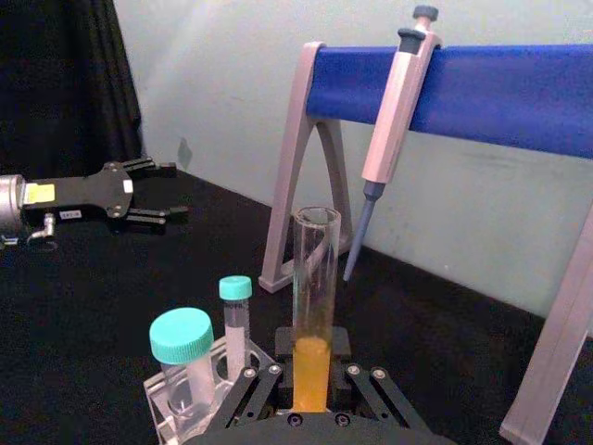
### How distant is the tube @ column 315, row 307 from the teal-capped tubes @ column 186, row 366?
0.106 m

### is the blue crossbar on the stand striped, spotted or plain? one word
Plain

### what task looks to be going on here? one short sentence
A gripper is handling a clear tube of orange liquid at a lab bench.

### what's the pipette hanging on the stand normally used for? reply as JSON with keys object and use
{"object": "pipette", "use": "measuring and transferring small volumes of liquid"}

